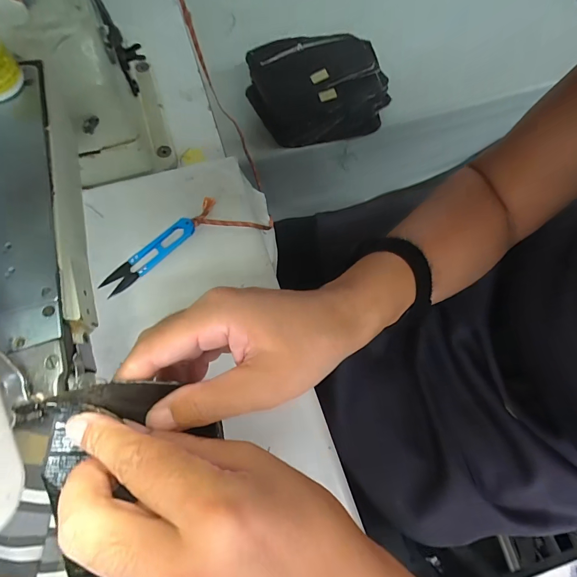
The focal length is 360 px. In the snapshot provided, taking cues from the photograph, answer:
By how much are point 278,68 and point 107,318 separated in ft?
1.68

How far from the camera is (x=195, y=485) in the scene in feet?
0.44

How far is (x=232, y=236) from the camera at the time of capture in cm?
35.7

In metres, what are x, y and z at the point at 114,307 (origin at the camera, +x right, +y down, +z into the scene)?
(-0.159, 0.017, 0.333)

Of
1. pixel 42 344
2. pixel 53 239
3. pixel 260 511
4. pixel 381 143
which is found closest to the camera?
pixel 260 511

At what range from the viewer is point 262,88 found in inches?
23.93

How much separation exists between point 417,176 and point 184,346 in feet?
2.85

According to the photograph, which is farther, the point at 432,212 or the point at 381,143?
the point at 381,143

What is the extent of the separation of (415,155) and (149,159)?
0.64m

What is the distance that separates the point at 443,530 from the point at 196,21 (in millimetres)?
911

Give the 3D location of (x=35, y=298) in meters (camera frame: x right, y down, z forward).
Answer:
(-0.138, 0.006, 0.199)

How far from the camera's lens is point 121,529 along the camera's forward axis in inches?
5.04

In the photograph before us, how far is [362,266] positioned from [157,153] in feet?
0.89

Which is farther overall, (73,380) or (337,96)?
(337,96)

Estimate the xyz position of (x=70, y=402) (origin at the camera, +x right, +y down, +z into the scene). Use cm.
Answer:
(-10.6, 5.6, 17.9)

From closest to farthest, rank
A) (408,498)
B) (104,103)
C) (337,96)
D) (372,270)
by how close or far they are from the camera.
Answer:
(372,270)
(104,103)
(408,498)
(337,96)

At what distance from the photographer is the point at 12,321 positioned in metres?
0.19

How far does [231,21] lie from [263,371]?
812mm

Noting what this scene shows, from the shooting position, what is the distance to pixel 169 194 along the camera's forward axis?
1.224ft

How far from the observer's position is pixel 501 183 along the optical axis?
1.042ft

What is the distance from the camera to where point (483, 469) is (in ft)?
1.26

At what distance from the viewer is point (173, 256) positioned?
1.140 feet

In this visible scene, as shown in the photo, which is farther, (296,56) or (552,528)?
(296,56)
